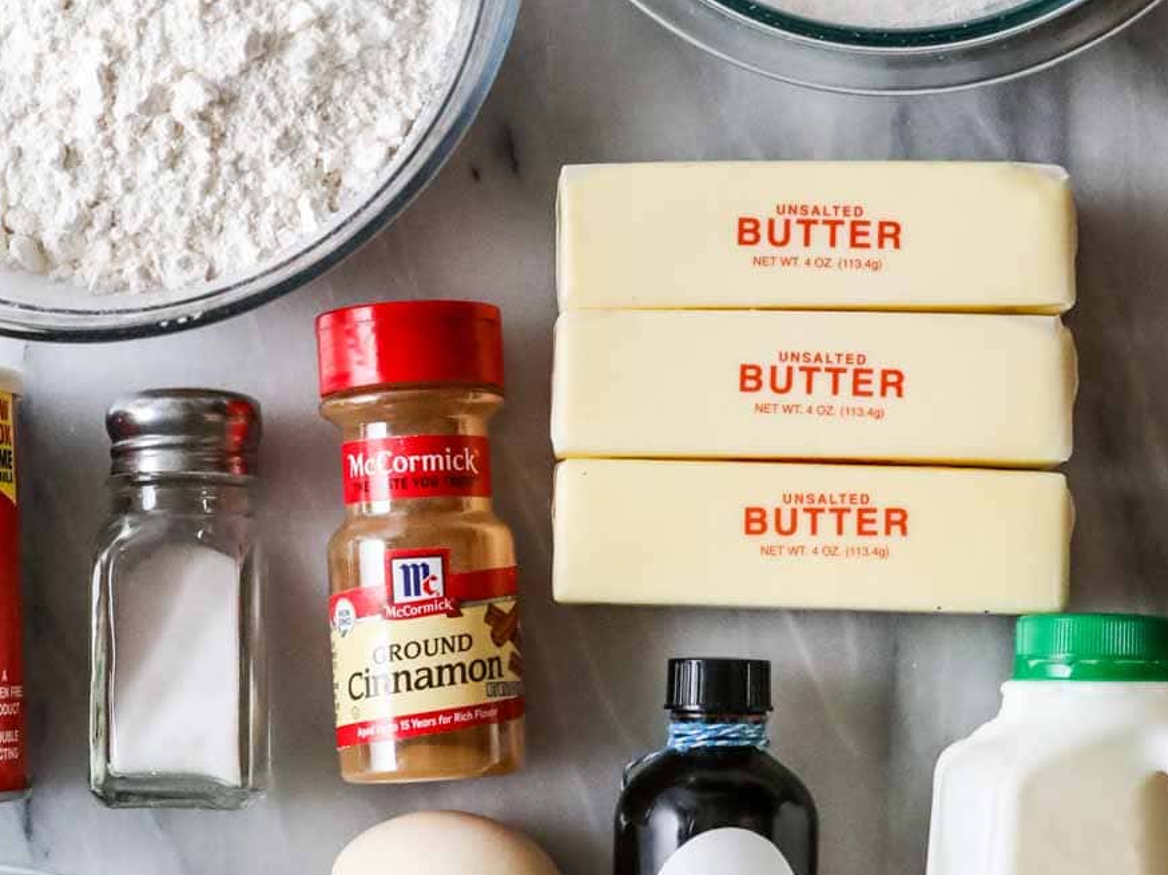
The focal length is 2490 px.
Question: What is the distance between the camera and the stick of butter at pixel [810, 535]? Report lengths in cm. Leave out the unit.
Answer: 59.8

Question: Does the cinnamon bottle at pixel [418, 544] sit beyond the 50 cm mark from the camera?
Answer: yes

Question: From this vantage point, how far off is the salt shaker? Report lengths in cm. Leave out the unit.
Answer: 60.4

